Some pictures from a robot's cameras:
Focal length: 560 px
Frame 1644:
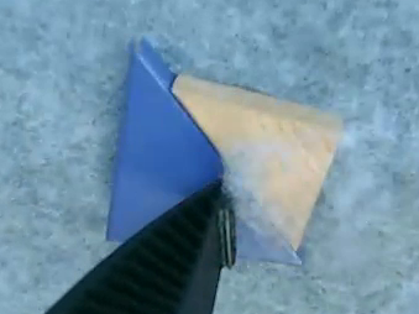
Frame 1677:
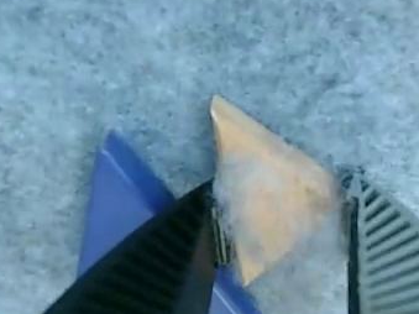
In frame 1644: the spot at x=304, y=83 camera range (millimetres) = 111
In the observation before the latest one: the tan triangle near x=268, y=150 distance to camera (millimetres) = 116
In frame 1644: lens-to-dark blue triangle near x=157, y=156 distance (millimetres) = 118
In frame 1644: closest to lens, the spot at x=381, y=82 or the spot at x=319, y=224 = spot at x=381, y=82
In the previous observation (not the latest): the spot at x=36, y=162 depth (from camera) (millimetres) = 131
